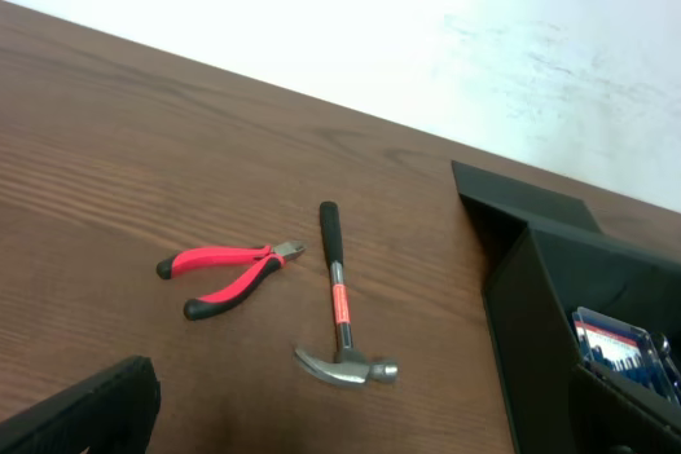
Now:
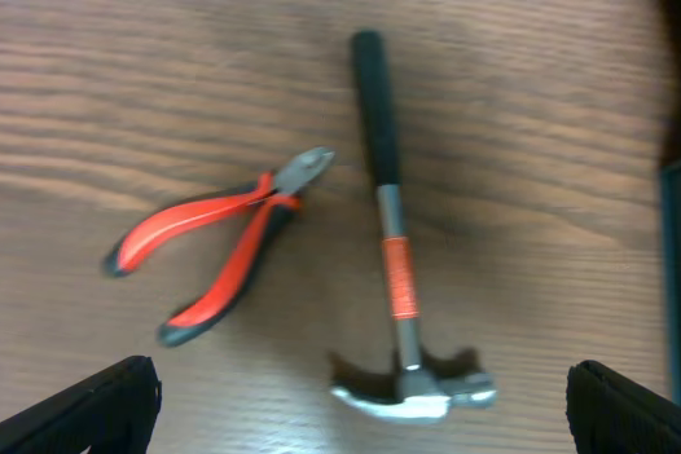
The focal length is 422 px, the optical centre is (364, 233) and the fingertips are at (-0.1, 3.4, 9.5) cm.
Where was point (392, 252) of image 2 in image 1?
[337, 291]
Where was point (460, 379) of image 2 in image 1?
[376, 361]
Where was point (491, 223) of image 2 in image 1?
[394, 297]
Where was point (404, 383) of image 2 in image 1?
[342, 354]
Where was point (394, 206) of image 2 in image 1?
[339, 272]
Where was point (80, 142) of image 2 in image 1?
[155, 215]
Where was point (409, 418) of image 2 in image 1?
[344, 381]
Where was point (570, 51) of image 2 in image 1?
[432, 236]
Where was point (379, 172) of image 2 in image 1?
[332, 257]
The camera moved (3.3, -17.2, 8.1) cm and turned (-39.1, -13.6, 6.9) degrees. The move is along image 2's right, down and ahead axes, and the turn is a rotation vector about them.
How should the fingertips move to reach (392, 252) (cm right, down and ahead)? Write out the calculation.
In image 1: (337, 291)
Lens distortion: small
Without the rotation = (337, 291) rotated by (39.1, 13.6, -6.9) degrees = (434, -29)
Parallax in y = -29 - 252 = -281 px
Pixels from centre = -29 - 233 = -262 px
Depth = (focal length * move down - pixels from centre * move ahead) / parallax = (422 * (-17.2) - (-262) * 8.1) / (-281) = (-7258.4 - (-2122.2)) / (-281) = -5136.2 / (-281) = 18.3 cm
Right of the camera = (x - centre x) * depth / focal length = (392 - 364) * 18.3 / 422 = 1.2 cm
Down from the camera = (y - centre y) * depth / focal length = (252 - 233) * 18.3 / 422 = 0.8 cm
From the fingertips = (right, down, depth) - fingertips = (1.2, 0.8, 18.3) - (-0.1, 3.4, 9.5) = (1.3, -2.6, 8.8) cm
Between the fingers? no
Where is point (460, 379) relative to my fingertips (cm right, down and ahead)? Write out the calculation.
In image 1: (376, 361)
Lens distortion: small
Without the rotation = (376, 361) rotated by (39.1, 13.6, -6.9) degrees = (483, 49)
Parallax in y = 49 - 379 = -330 px
Pixels from centre = 49 - 233 = -184 px
Depth = (focal length * move down - pixels from centre * move ahead) / parallax = (422 * (-17.2) - (-184) * 8.1) / (-330) = (-7258.4 - (-1490.4)) / (-330) = -5768 / (-330) = 17.5 cm
Right of the camera = (x - centre x) * depth / focal length = (460 - 364) * 17.5 / 422 = 4.0 cm
Down from the camera = (y - centre y) * depth / focal length = (379 - 233) * 17.5 / 422 = 6.1 cm
From the fingertips = (right, down, depth) - fingertips = (4.0, 6.1, 17.5) - (-0.1, 3.4, 9.5) = (4.1, 2.7, 8.0) cm
Between the fingers? no
